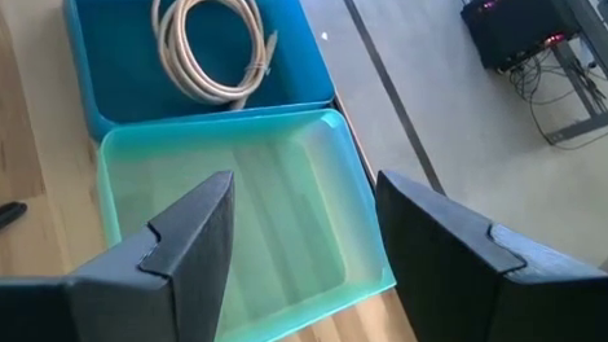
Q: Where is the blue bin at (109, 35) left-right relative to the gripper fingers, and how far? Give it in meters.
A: From here, 0.176 m left.
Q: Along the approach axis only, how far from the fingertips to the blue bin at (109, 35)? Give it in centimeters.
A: 33.1 cm or so.
